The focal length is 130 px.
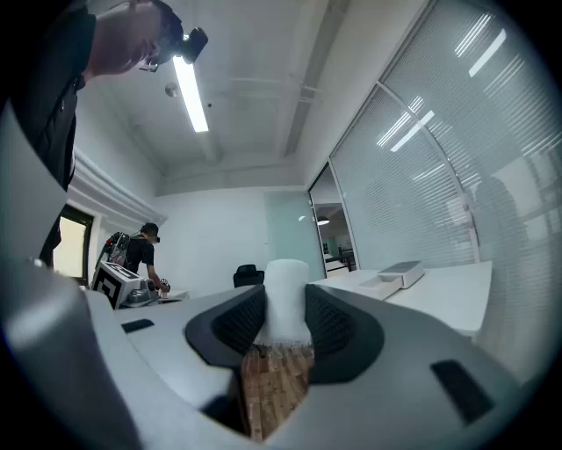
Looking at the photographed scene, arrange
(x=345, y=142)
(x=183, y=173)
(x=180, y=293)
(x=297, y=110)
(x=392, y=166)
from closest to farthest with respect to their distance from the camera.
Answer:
(x=392, y=166), (x=345, y=142), (x=180, y=293), (x=297, y=110), (x=183, y=173)

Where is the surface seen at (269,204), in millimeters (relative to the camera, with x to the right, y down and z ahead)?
(-256, -291, 2279)

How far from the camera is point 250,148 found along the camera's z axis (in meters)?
2.599

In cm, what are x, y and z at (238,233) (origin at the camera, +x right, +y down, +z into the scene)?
(-73.9, 19.9, 208.4)

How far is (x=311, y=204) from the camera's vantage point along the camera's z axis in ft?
7.960

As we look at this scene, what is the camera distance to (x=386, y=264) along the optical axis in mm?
952

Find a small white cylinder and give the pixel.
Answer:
(286, 286)

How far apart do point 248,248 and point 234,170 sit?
157.8 centimetres

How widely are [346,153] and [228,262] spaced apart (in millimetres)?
2213

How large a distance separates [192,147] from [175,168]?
674 mm

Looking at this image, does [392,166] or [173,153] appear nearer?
[392,166]

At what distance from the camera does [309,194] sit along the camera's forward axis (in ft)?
8.105

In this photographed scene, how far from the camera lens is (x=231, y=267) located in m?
1.941

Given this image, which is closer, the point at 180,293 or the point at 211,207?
the point at 180,293

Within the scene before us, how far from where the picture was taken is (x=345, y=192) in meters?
1.455

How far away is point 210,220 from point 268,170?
1500mm

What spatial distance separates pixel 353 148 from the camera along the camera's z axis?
121.2cm

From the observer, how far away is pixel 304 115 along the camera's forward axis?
2033 mm
